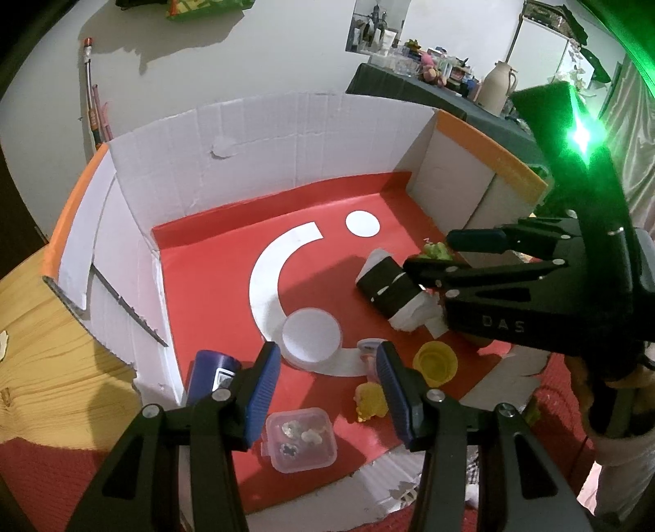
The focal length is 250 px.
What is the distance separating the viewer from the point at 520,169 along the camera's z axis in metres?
0.136

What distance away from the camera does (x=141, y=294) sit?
0.122 m

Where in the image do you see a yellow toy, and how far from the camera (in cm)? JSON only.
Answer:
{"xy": [371, 403], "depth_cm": 12.1}

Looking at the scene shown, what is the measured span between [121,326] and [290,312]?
10.7 cm

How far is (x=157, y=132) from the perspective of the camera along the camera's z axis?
0.349ft

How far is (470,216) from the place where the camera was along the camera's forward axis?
7.98 inches

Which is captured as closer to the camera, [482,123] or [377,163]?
[377,163]

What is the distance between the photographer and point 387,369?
0.095 m

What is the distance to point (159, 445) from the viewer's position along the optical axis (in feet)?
0.163

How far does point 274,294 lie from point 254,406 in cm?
10.3

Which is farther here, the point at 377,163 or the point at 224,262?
the point at 377,163

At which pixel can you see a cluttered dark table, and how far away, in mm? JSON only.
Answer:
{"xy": [429, 89], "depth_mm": 679}

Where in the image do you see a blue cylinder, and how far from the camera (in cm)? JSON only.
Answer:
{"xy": [213, 373], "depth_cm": 11.1}

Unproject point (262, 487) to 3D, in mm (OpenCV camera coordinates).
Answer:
(-36, 111, 100)

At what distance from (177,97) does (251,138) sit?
1.017 m

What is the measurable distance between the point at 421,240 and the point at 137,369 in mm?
239

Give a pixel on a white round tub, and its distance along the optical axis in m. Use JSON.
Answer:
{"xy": [311, 336], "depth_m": 0.147}

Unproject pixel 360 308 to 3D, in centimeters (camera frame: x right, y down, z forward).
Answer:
(2.3, 1.8, 17.6)

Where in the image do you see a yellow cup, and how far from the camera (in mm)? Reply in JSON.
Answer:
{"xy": [436, 362], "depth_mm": 153}

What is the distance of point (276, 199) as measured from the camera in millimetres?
196

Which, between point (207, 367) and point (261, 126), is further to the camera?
point (261, 126)

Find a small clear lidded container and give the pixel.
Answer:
(301, 440)

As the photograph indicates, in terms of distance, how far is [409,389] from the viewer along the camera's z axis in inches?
3.07
